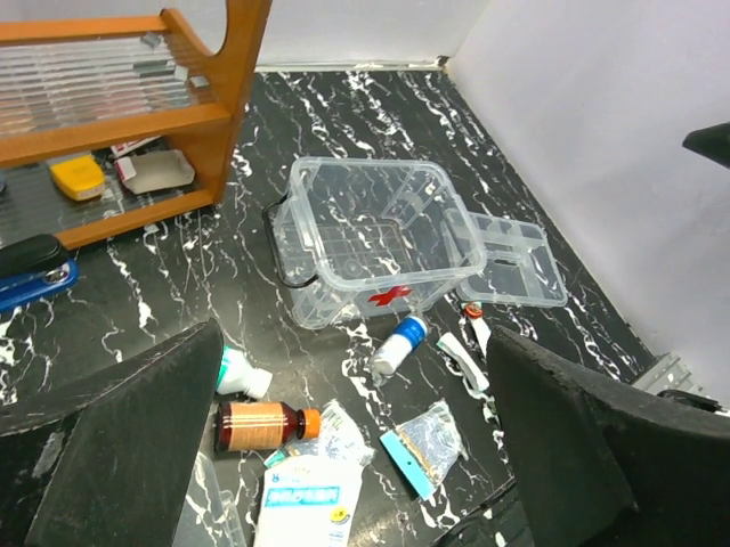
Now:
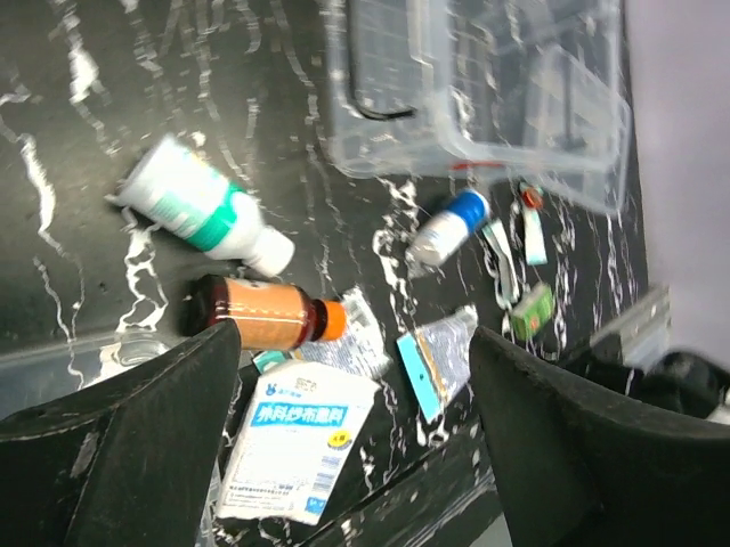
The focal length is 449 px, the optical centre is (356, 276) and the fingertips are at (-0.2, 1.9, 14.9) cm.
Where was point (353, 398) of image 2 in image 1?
[342, 479]
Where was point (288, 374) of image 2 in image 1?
[287, 465]
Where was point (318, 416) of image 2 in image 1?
[317, 496]
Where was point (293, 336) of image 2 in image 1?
[279, 432]
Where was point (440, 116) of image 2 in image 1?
[323, 272]
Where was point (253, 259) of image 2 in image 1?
[246, 389]
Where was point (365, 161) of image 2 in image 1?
[312, 315]
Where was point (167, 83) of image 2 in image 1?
[188, 306]
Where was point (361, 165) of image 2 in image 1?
[312, 319]
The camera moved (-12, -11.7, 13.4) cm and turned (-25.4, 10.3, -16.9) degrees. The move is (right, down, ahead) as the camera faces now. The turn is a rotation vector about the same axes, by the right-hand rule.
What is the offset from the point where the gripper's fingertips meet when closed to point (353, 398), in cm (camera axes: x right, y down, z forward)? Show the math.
Match in image 1: (342, 479)
Lens distortion: small
With the camera's turn undone = (342, 479) rotated by (25.4, -10.3, 16.9) degrees = (237, 249)
Shift in y = 249 - 398 = -149 px
Pixels from centre = 249 - 276 = -27 px
Depth = (focal length * move down - pixels from centre * move ahead) / shift = (449 * (-11.7) - (-27) * 13.4) / (-149) = (-5253.3 - (-361.8)) / (-149) = -4891.5 / (-149) = 32.8 cm
Right of the camera = (x - centre x) * depth / focal length = (353 - 356) * 32.8 / 449 = -0.2 cm
Down from the camera = (y - centre y) * depth / focal length = (398 - 276) * 32.8 / 449 = 8.9 cm
From the fingertips = (right, down, depth) - fingertips = (-0.2, 8.9, 32.8) - (-0.2, 1.9, 14.9) = (0.0, 7.0, 17.9) cm
Is that point where the fingertips would close? no
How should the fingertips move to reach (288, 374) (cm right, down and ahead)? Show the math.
Match in image 1: (287, 465)
Lens distortion: small
With the camera's turn undone = (287, 465) rotated by (25.4, -10.3, 16.9) degrees = (186, 223)
Shift in y = 223 - 374 = -151 px
Pixels from centre = 223 - 276 = -53 px
Depth = (focal length * move down - pixels from centre * move ahead) / shift = (449 * (-11.7) - (-53) * 13.4) / (-151) = (-5253.3 - (-710.2)) / (-151) = -4543.1 / (-151) = 30.1 cm
Right of the camera = (x - centre x) * depth / focal length = (288 - 356) * 30.1 / 449 = -4.6 cm
Down from the camera = (y - centre y) * depth / focal length = (374 - 276) * 30.1 / 449 = 6.6 cm
From the fingertips = (right, down, depth) - fingertips = (-4.6, 6.6, 30.1) - (-0.2, 1.9, 14.9) = (-4.4, 4.7, 15.2) cm
Is that point where the fingertips would close? no
